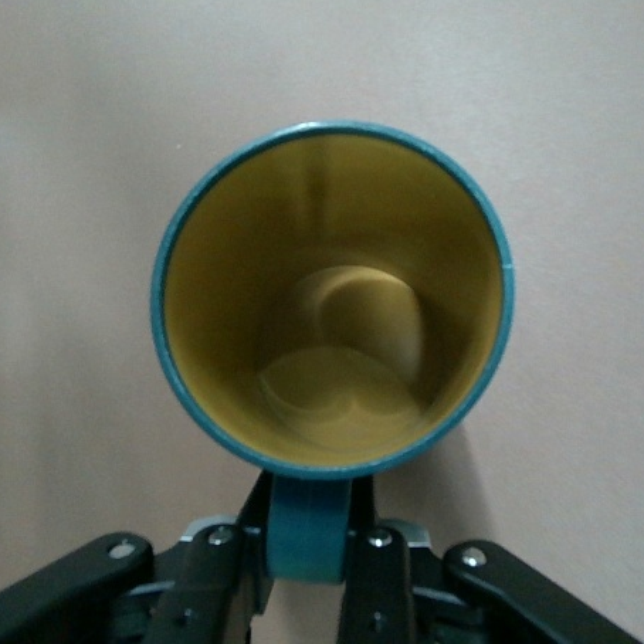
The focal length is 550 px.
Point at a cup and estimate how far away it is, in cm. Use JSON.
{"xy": [332, 290], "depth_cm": 20.6}
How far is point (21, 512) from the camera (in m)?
0.243
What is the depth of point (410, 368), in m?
0.195
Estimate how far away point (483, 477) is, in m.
0.205
